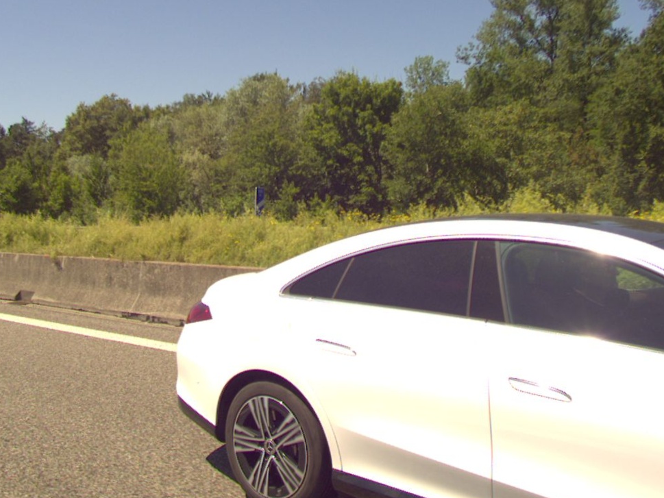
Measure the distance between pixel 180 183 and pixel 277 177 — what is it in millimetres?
8871

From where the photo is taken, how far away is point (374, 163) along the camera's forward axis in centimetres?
4112

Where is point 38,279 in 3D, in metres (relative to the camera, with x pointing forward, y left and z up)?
(11.86, 5.25, -0.54)

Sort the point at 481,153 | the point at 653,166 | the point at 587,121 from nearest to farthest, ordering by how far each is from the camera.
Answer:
the point at 481,153 < the point at 653,166 < the point at 587,121

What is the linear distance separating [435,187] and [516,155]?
4826 millimetres

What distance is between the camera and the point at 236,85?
4936cm

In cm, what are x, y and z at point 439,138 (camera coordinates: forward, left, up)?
(3341, -513, 524)

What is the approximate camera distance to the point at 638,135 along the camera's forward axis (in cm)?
5761

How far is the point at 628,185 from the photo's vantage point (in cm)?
5777

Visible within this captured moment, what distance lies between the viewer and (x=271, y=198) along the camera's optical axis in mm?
39670

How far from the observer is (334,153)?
128ft

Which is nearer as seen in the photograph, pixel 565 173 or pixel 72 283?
pixel 72 283

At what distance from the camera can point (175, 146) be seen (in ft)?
178

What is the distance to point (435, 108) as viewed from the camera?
1335 inches

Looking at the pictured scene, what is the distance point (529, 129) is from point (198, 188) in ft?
87.6

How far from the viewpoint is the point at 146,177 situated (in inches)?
1709

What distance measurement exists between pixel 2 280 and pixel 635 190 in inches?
2275

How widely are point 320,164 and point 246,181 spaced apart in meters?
4.67

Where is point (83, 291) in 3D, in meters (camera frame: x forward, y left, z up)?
(10.92, 4.06, -0.68)

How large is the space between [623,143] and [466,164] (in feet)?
128

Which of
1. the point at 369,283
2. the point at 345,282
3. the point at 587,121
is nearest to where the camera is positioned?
the point at 345,282

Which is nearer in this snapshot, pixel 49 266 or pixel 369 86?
pixel 49 266

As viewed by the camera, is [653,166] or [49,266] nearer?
[49,266]
